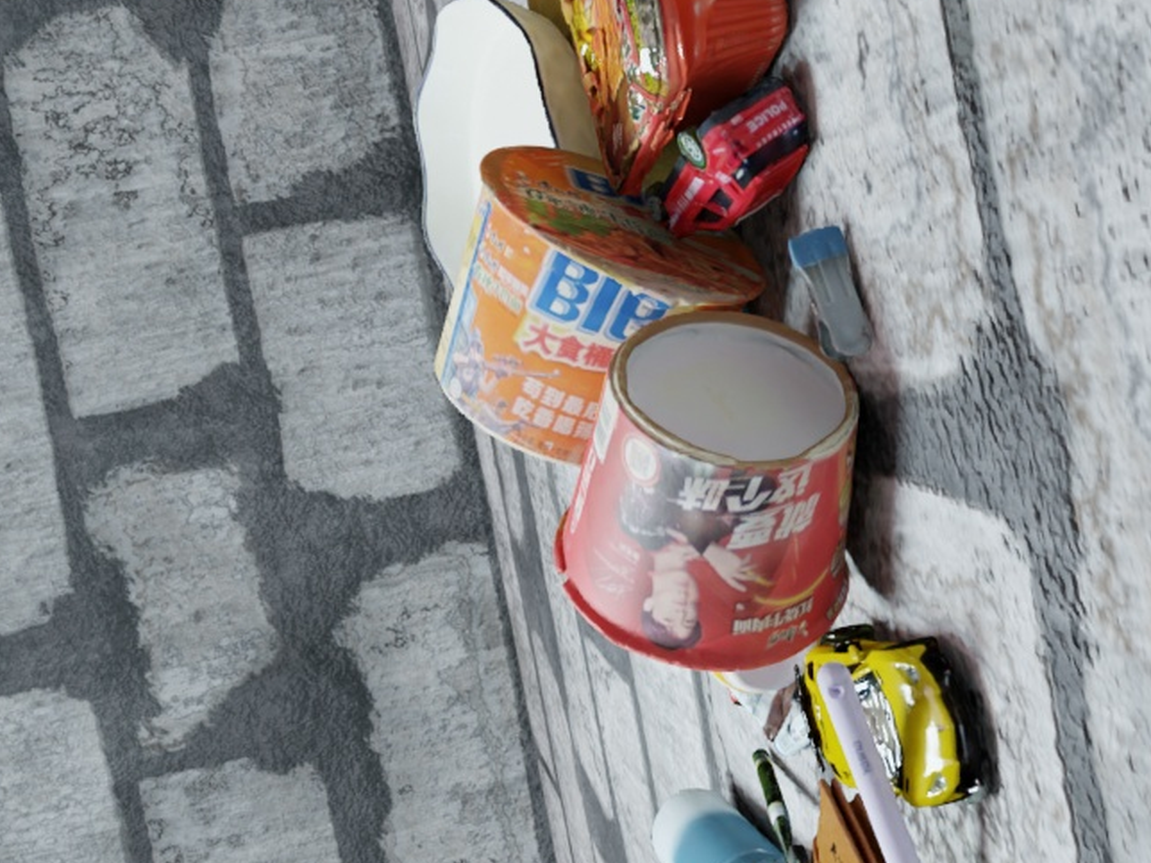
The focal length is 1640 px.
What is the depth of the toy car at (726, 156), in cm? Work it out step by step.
Edge pixels: (642, 201), (800, 104)
Actual size ≈ 8.4 cm
Size in pixels = √((800 - 642)² + (201 - 104)²) = 185 px
Distance = focal length × actual size / size in pixels = 1640 × 8.4 / 185 = 74.5 cm
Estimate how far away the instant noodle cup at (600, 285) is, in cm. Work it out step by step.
Edge pixels: (483, 159), (743, 309)
Actual size ≈ 14.9 cm
Size in pixels = √((743 - 483)² + (309 - 159)²) = 300 px
Distance = focal length × actual size / size in pixels = 1640 × 14.9 / 300 = 81.5 cm
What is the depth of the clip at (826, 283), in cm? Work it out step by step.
Edge pixels: (814, 228), (851, 358)
Actual size ≈ 5.7 cm
Size in pixels = √((851 - 814)² + (358 - 228)²) = 135 px
Distance = focal length × actual size / size in pixels = 1640 × 5.7 / 135 = 69.2 cm
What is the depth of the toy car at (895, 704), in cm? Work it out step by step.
Edge pixels: (807, 715), (972, 716)
Actual size ≈ 7.0 cm
Size in pixels = √((972 - 807)² + (716 - 715)²) = 165 px
Distance = focal length × actual size / size in pixels = 1640 × 7.0 / 165 = 69.6 cm
